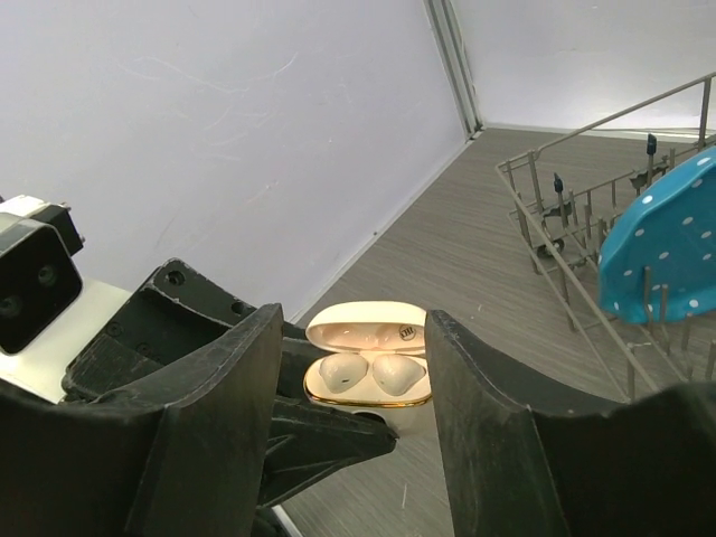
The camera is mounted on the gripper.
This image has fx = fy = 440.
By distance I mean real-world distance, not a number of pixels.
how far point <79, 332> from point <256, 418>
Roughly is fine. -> 5 in.
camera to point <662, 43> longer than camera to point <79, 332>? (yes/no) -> Yes.
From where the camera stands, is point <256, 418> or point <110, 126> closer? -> Point <256, 418>.
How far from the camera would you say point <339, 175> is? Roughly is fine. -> 29 in.
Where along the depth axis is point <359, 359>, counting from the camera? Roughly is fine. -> 7 in.
